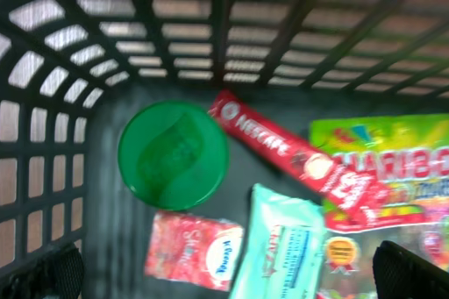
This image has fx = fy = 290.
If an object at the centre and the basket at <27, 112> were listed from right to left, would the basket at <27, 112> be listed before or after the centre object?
after

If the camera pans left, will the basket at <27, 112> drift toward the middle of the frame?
yes

